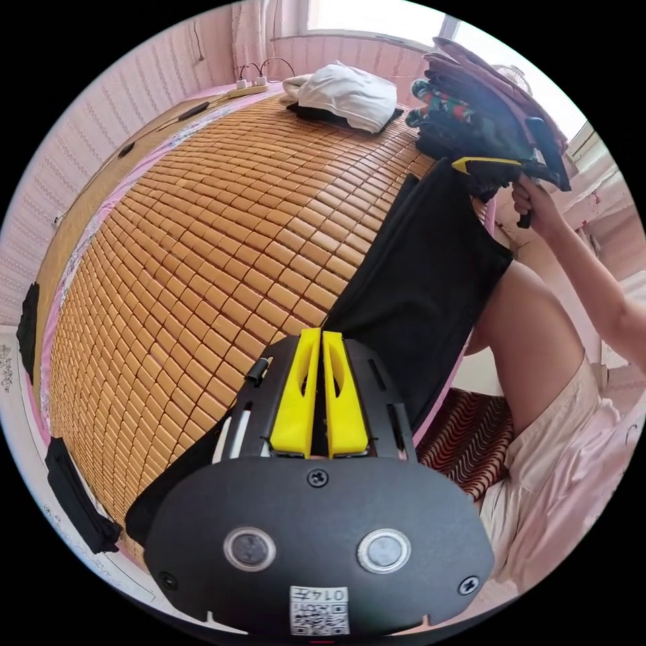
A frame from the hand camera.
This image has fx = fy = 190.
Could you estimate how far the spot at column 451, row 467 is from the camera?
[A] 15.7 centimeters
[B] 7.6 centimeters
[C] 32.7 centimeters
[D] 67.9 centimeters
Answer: C
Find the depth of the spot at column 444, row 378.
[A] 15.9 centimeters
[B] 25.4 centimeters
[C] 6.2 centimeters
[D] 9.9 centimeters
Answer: B
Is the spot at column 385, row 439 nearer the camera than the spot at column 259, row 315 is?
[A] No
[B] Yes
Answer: B
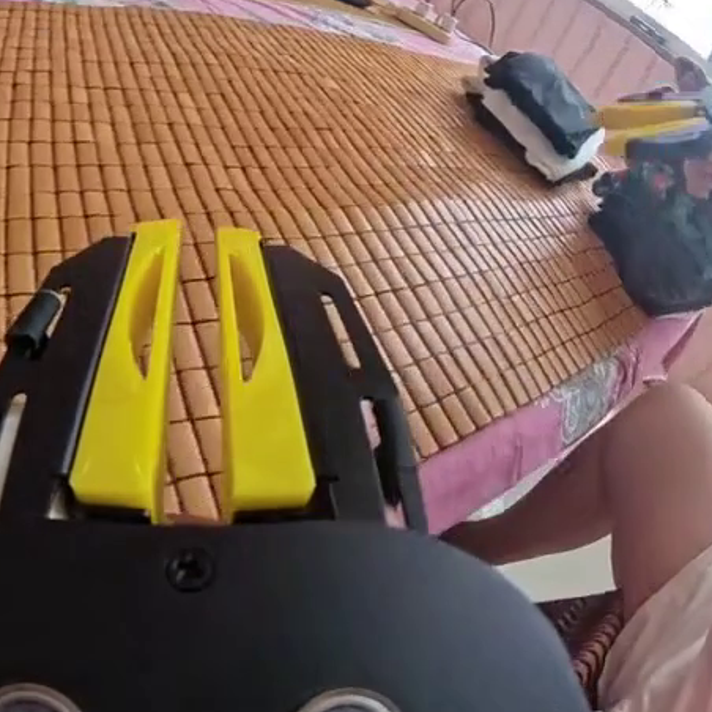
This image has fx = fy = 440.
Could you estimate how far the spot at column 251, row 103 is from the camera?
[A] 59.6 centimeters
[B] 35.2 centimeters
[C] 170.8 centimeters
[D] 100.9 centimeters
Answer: A
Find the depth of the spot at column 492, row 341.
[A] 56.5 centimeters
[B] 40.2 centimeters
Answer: A
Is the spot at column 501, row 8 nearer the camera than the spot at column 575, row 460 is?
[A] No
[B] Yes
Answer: A
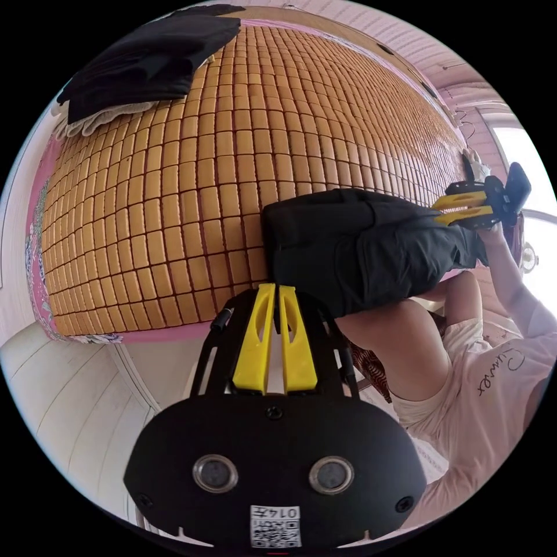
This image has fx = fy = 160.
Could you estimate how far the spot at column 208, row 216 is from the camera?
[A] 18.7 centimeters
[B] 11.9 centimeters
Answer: A
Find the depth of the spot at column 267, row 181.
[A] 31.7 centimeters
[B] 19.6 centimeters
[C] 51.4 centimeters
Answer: B
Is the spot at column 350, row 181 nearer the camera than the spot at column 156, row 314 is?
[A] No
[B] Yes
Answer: A
